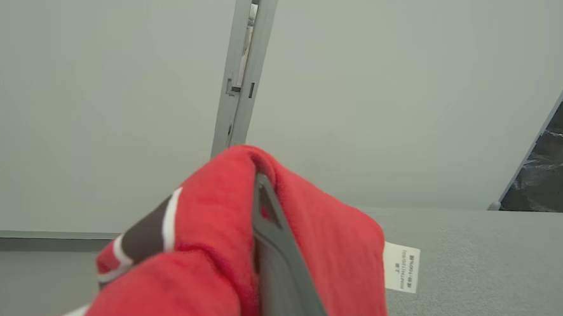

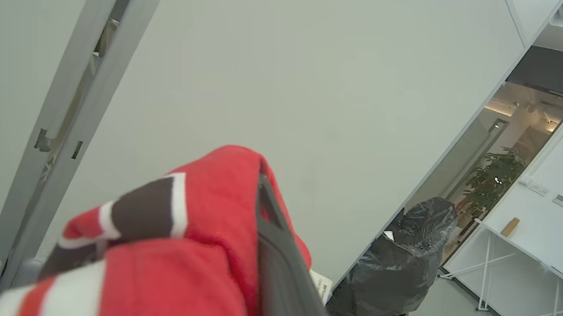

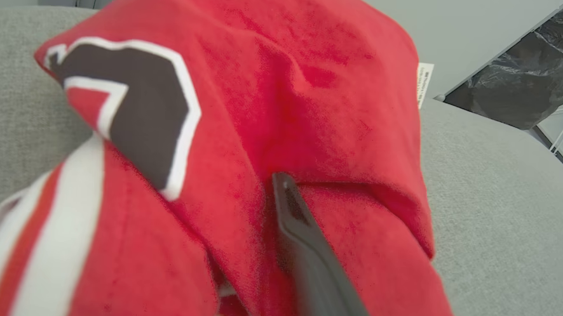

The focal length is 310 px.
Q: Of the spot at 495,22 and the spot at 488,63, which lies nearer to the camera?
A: The spot at 495,22.
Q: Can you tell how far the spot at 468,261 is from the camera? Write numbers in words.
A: One hundred ninety-one millimetres.
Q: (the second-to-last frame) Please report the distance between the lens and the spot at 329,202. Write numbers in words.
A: Eight hundred seventy millimetres.
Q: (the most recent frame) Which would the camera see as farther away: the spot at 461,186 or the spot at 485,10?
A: The spot at 485,10.
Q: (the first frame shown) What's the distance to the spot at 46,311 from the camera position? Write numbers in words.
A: Five hundred sixty-seven millimetres.
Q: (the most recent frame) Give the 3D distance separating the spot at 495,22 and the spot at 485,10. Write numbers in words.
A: Seventy-one millimetres.
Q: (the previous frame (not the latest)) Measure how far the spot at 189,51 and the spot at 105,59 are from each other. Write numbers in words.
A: One hundred twenty-eight millimetres.
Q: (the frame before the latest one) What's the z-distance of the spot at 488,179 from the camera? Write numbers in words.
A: Three thousand six hundred seventeen millimetres.
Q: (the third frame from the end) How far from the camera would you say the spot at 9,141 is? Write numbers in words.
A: Five hundred forty-nine millimetres.
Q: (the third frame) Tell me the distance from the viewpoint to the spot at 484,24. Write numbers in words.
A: Seven hundred fifty-five millimetres.
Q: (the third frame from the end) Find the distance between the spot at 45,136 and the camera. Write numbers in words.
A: Five hundred seventy millimetres.
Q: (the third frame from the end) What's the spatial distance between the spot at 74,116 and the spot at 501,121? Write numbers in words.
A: One thousand one hundred twenty-one millimetres.
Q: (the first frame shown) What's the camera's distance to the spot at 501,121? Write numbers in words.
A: Nine hundred seventy-seven millimetres.
